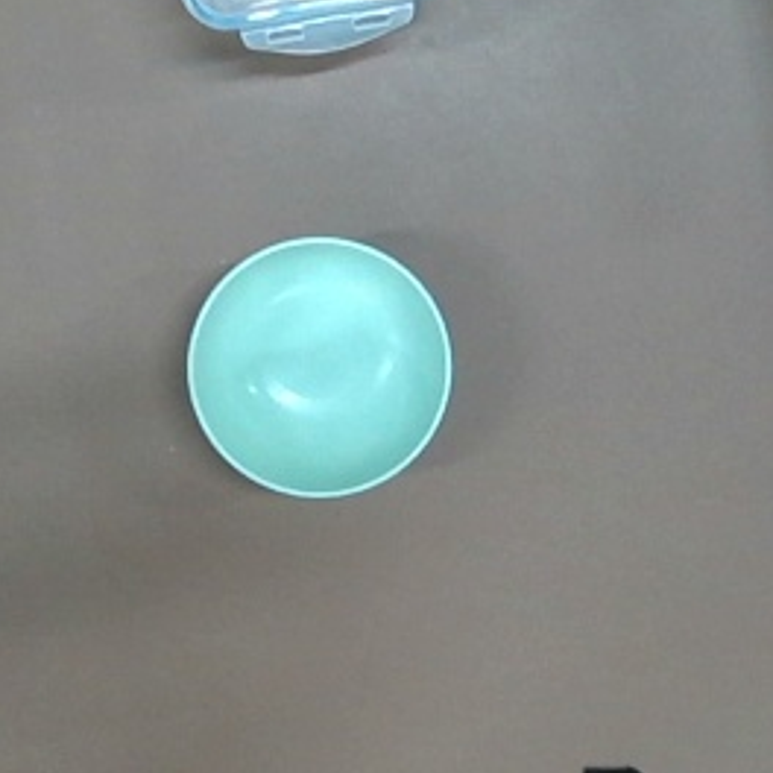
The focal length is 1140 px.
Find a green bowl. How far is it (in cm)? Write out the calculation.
Position in the image: (320, 358)
Edge pixels: (188, 367), (449, 367)
Span in pixels = 449 - 188 = 261 px
Real span ~ 13.5 cm
Depth = focal length * real span / span in pixels = 1140 * 13.5 / 261 = 59.0 cm
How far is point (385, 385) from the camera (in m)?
0.61
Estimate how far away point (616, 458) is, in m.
0.62
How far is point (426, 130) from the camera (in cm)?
59.9
